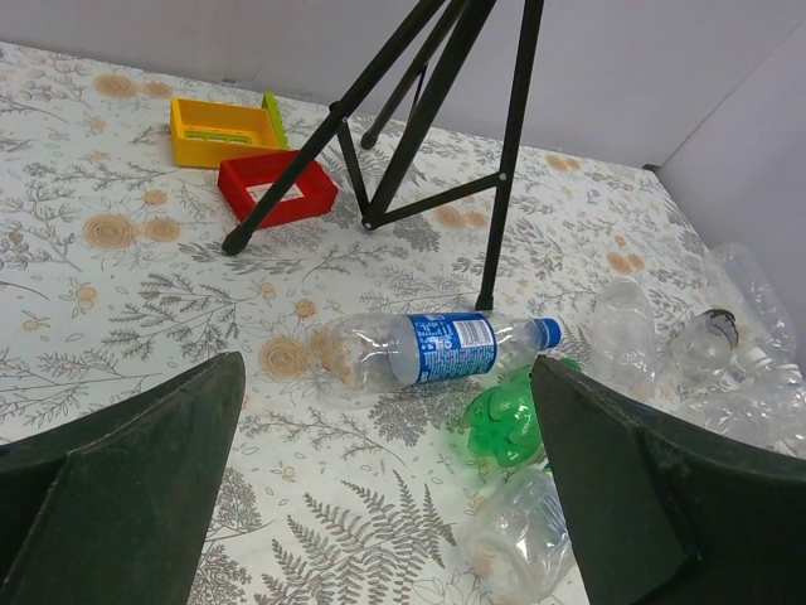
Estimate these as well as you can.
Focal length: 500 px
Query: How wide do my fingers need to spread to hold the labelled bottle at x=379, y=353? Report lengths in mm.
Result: My estimate is 54 millimetres.
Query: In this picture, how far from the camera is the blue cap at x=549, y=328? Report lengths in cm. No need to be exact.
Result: 48 centimetres.
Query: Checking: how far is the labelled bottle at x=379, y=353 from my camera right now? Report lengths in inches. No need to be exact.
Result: 16 inches, roughly.
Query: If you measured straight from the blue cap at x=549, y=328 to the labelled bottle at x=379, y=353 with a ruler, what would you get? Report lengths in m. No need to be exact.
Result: Best guess: 0.18 metres.
